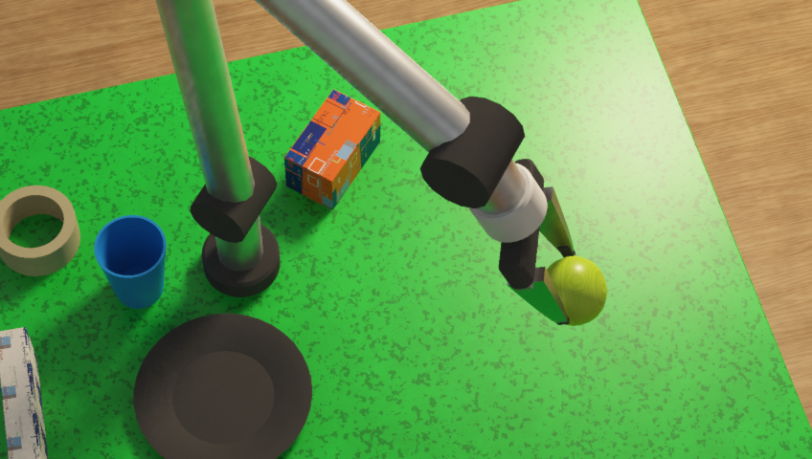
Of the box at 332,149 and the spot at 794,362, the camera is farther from the spot at 794,362.
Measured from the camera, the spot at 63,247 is 2.33m away.
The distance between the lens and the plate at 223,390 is 2.28m.
